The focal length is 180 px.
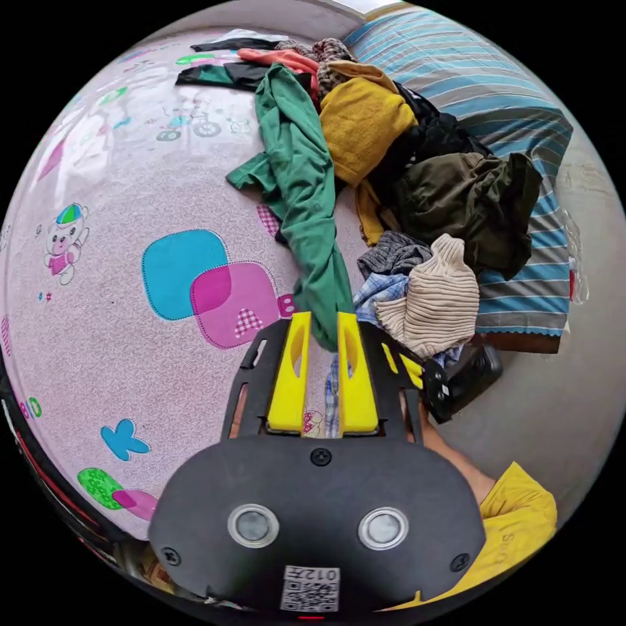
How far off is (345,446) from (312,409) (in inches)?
14.49

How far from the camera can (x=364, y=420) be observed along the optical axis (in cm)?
6.3

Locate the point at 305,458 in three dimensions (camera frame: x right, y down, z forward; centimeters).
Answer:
(-0.3, 4.3, 4.6)

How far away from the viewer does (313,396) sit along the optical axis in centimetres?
38.2

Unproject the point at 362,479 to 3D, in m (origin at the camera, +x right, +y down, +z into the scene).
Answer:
(0.014, 0.048, 0.040)

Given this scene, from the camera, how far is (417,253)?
0.51 m

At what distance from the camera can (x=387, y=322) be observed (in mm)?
436

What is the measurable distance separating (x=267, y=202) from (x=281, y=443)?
0.39m

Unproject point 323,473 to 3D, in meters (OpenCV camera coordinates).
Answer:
(0.002, 0.046, 0.043)

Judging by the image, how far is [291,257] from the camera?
1.146ft

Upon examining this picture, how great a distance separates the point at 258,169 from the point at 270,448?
0.41m

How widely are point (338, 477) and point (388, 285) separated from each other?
0.48m

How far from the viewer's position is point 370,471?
0.139 feet

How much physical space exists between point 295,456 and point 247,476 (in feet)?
0.05

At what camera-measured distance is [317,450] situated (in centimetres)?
4.9

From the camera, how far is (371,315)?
0.44 meters

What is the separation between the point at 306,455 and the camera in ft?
0.15
